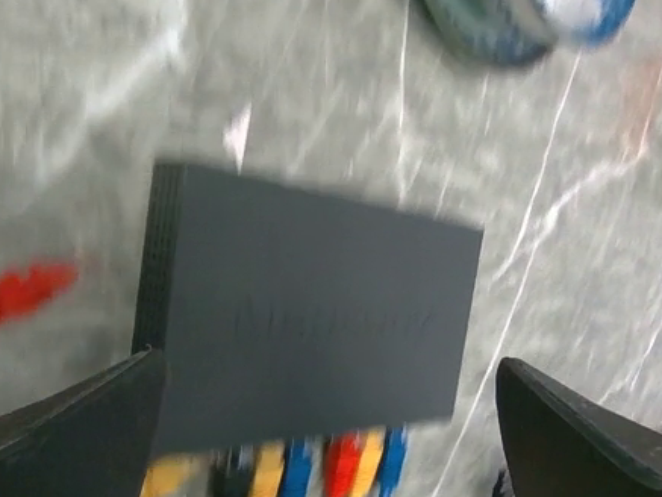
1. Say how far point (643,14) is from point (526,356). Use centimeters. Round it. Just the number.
26
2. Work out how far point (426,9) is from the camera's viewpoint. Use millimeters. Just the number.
287
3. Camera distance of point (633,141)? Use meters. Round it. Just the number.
0.44
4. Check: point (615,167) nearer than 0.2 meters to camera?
No
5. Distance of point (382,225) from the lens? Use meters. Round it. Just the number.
0.25
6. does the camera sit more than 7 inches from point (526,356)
Yes
